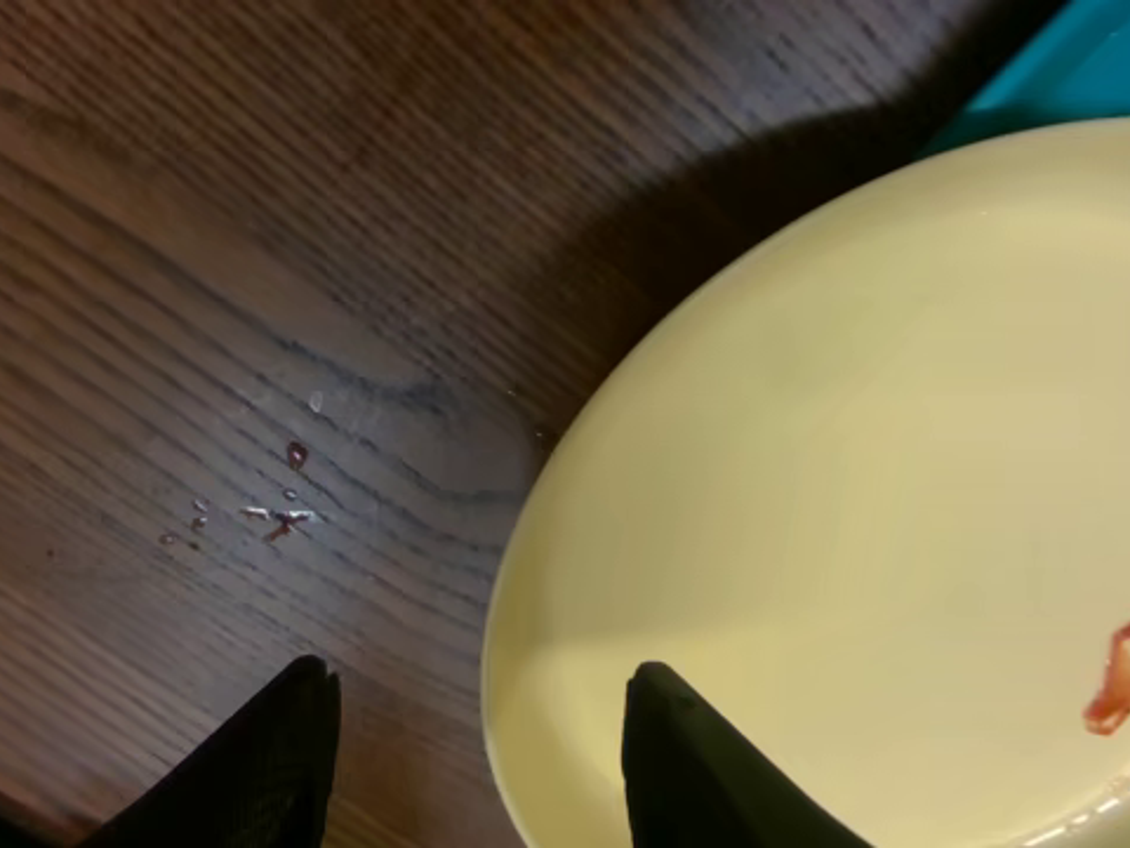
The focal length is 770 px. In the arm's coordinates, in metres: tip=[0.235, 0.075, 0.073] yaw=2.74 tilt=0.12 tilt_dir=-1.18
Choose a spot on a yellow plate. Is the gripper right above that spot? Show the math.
Yellow plate: pixel (883, 486)
Going straight down, the gripper lands at: (511, 448)
Offset right in the image ≈ 0.074 m
Offset up in the image ≈ 0.001 m
Image right, in the arm's axes = (cos(yaw), sin(yaw)) = (cos(2.74), sin(2.74)) = (-0.920, 0.391)
Image up, in the arm's axes = (-sin(yaw), cos(yaw)) = (-0.391, -0.920)
Move = offset right × image right + offset up × image up = 0.074 × (-0.920, 0.391) + 0.001 × (-0.391, -0.920) = (-0.068, 0.028) m
Goal = tip + move = (0.235, 0.075) + (-0.068, 0.028) = (0.167, 0.103) m
Distance to move = √((-0.068)² + 0.028²) = 0.074 m
Lined up (within 0.02 m)? 0.074 ≥ 0.02, so no
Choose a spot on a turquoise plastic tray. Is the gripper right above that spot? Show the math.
Turquoise plastic tray: pixel (1128, 57)
Going straight down, the gripper lands at: (511, 448)
Offset right in the image ≈ 0.106 m
Offset up in the image ≈ 0.079 m
Image right, in the arm's axes = (cos(yaw), sin(yaw)) = (cos(2.74), sin(2.74)) = (-0.920, 0.391)
Image up, in the arm's axes = (-sin(yaw), cos(yaw)) = (-0.391, -0.920)
Move = offset right × image right + offset up × image up = 0.106 × (-0.920, 0.391) + 0.079 × (-0.391, -0.920) = (-0.128, -0.031) m
Goal = tip + move = (0.235, 0.075) + (-0.128, -0.031) = (0.107, 0.044) m
Distance to move = √((-0.128)² + (-0.031)²) = 0.132 m
Lined up (within 0.02 m)? 0.132 ≥ 0.02, so no
